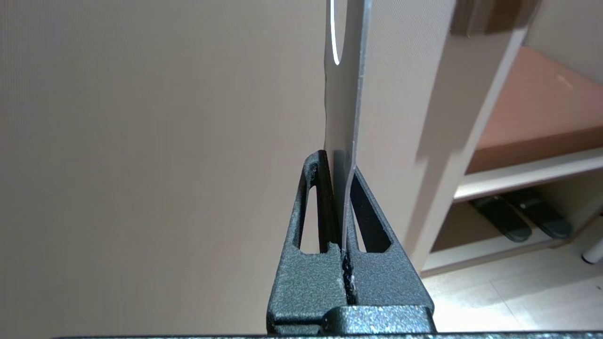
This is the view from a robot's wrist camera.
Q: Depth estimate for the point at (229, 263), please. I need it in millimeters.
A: 478 mm
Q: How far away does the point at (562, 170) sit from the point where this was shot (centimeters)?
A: 73.1 cm
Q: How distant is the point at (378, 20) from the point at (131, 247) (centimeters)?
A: 39.4 cm
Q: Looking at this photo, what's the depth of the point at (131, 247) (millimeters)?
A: 395 mm
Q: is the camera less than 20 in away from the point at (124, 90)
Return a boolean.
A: true
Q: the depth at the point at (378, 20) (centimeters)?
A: 27.5 cm
